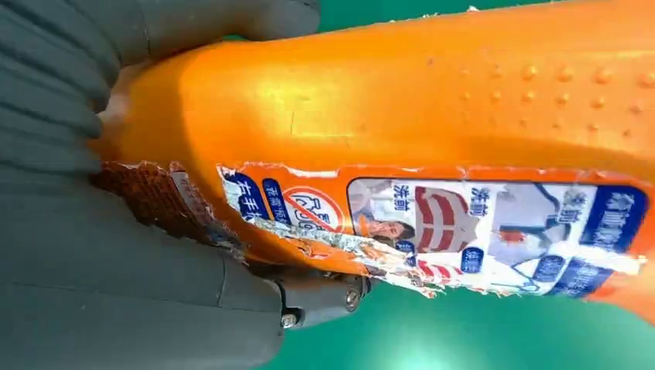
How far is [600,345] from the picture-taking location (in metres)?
0.204

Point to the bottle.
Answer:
[463,107]
